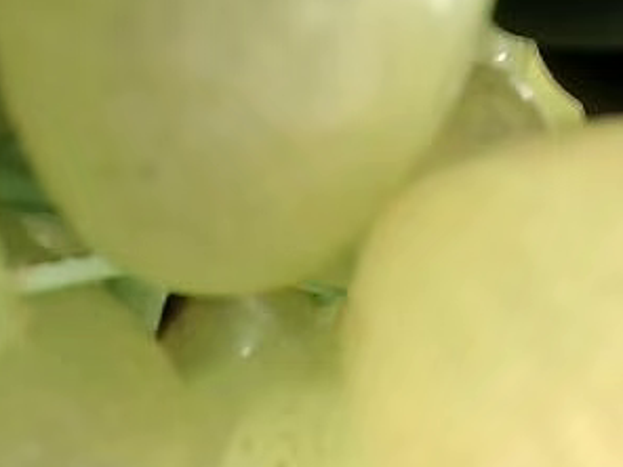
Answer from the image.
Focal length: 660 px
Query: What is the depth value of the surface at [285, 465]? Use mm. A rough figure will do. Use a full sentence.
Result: The surface at [285, 465] appears at a camera distance of 64 mm.
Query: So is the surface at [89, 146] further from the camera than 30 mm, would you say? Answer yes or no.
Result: Yes
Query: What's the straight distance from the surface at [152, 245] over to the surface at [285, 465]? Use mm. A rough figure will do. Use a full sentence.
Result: A string stretched from the surface at [152, 245] to the surface at [285, 465] would measure 25 mm.
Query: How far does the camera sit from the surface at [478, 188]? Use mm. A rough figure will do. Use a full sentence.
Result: The surface at [478, 188] lies at roughly 62 mm from the camera.
